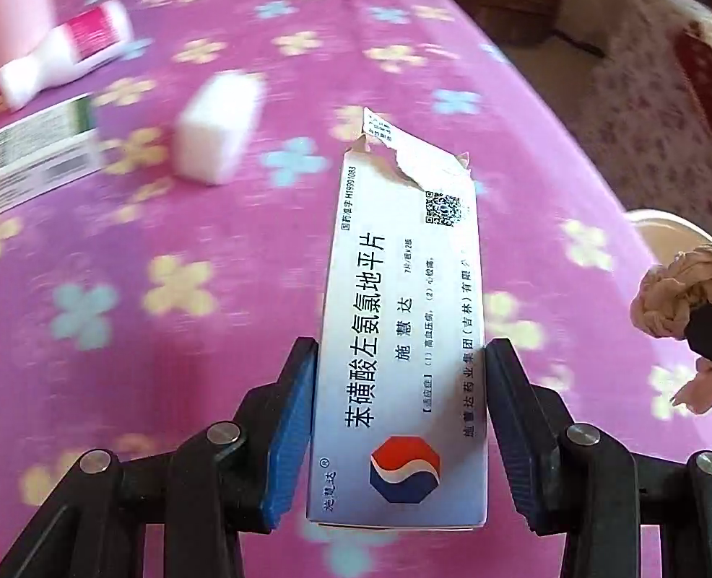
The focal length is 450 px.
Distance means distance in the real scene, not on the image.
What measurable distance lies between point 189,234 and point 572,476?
0.204m

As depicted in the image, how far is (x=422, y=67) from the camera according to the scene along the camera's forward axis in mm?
328

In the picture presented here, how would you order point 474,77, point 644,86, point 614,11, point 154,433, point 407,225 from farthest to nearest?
point 614,11 → point 644,86 → point 474,77 → point 154,433 → point 407,225

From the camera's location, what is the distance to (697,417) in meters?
0.193

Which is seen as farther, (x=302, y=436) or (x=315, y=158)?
(x=315, y=158)

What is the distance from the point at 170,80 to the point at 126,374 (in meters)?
0.220

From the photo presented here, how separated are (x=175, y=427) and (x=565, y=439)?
0.499ft

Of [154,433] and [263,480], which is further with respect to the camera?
[154,433]

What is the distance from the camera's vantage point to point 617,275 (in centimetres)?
24.0

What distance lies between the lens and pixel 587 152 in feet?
2.999

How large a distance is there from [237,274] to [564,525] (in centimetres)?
18.0

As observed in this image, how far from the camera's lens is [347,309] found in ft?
0.384

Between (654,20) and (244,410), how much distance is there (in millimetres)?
929

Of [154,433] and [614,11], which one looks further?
[614,11]

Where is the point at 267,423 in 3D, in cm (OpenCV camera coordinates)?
(-1.8, 2.7, 8.7)

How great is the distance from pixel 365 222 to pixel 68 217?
19.0 cm

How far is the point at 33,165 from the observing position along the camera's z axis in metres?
0.200

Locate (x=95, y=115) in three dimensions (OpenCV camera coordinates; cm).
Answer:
(-18.7, -11.5, 25.8)

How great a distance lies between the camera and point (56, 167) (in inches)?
8.33

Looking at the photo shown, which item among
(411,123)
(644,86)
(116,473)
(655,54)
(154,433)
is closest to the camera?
(116,473)

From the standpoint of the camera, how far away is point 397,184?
13.3 centimetres

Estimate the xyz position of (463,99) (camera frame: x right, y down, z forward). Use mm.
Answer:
(81, -144, 311)

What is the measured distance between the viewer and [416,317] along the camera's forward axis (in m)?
0.118
